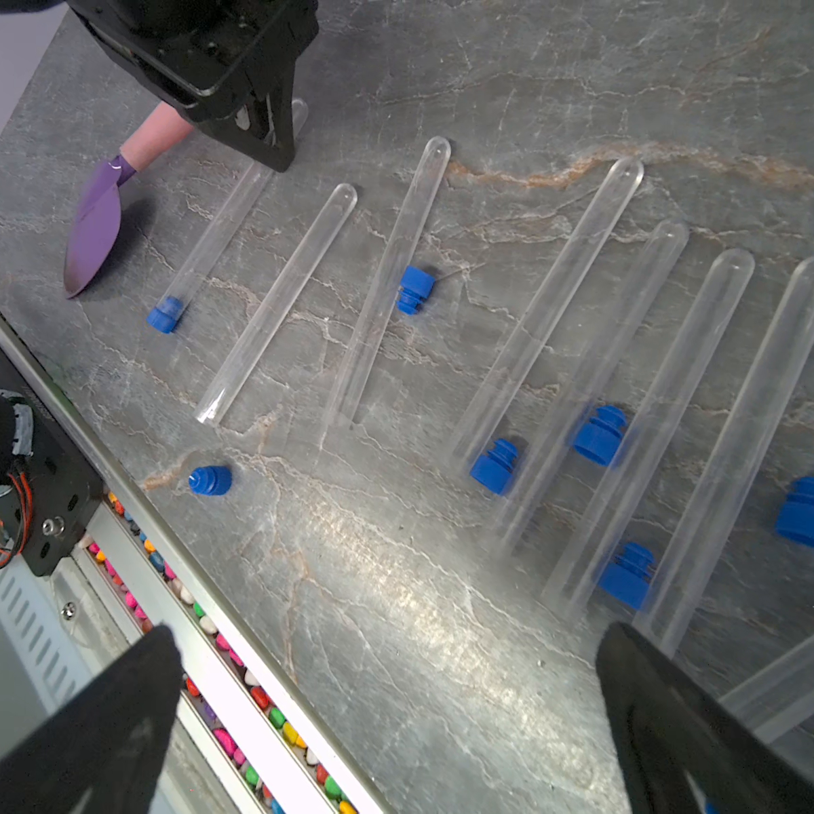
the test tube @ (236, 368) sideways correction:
Left 9 cm.
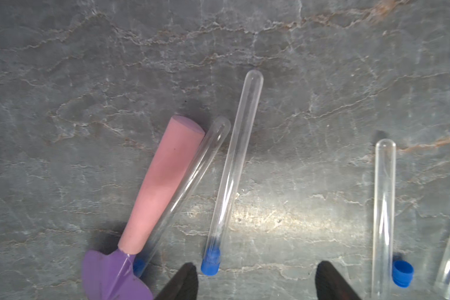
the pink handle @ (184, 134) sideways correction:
Left 5 cm.
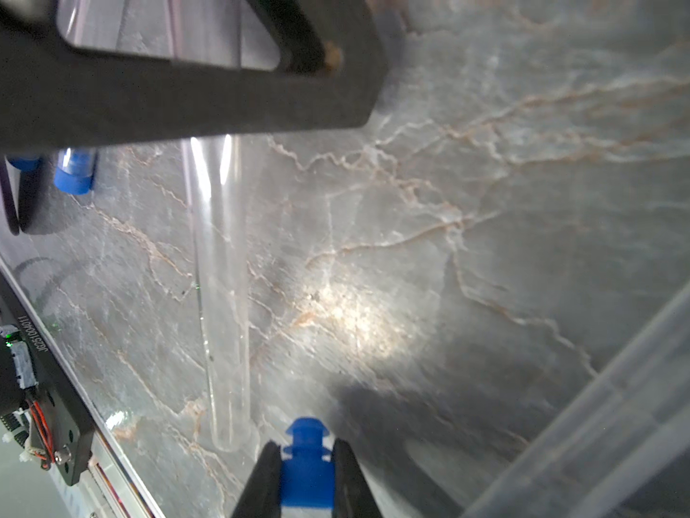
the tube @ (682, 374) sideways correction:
Right 7 cm.
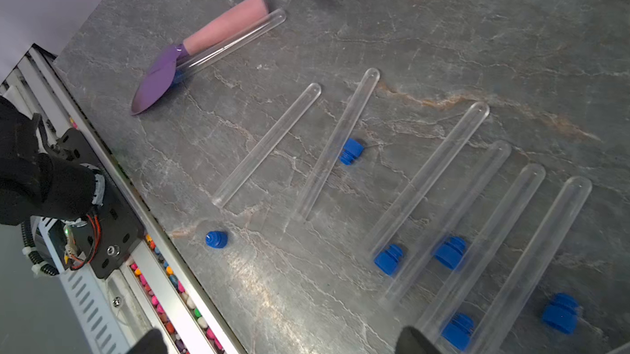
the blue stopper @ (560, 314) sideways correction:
Right 18 cm.
